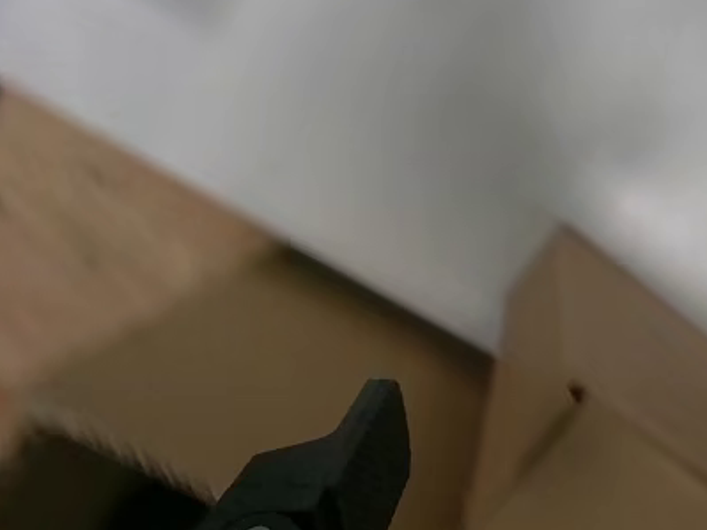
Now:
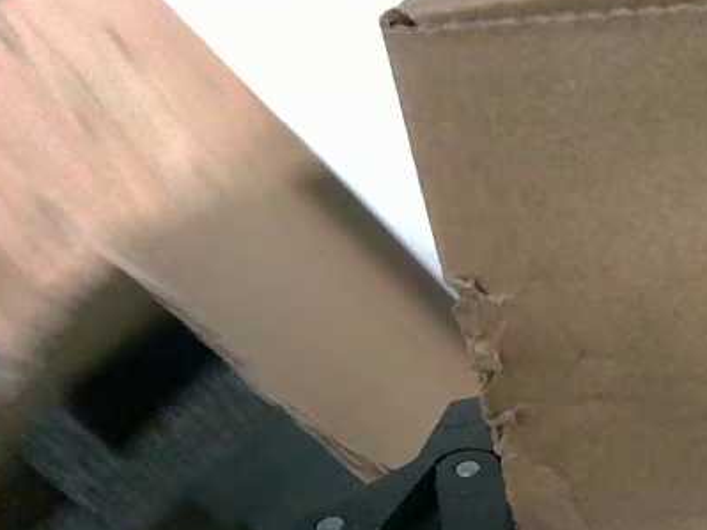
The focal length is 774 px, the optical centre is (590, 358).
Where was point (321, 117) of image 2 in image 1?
[252, 183]
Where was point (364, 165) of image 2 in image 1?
[312, 218]
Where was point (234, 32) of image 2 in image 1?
[134, 124]
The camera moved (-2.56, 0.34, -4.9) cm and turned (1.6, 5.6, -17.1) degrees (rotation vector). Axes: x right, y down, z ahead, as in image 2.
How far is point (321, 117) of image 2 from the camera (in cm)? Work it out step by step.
Match in image 1: (252, 183)
Lens distortion: small
Without the rotation = (252, 183) rotated by (-1.6, -5.6, 17.1) degrees = (229, 92)
Disparity in x = 229 − 321 = -92 px
Pixels from centre = 229 − 590 = -361 px
Depth = (focal length × move right − pixels from centre × move ahead) ÷ disparity = (774 × (-2.56) − (-361) × (-4.9)) ÷ (-92) = (-1981.44 − 1768.9) ÷ (-92) = -3750.34 ÷ (-92) = 40.8 cm
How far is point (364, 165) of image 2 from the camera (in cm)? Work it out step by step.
Match in image 1: (312, 218)
Lens distortion: small
Without the rotation = (312, 218) rotated by (-1.6, -5.6, 17.1) degrees = (279, 146)
Disparity in x = 279 − 364 = -85 px
Pixels from centre = 279 − 590 = -311 px
Depth = (focal length × move right − pixels from centre × move ahead) ÷ disparity = (774 × (-2.56) − (-311) × (-4.9)) ÷ (-85) = (-1981.44 − 1523.9) ÷ (-85) = -3505.34 ÷ (-85) = 41.2 cm
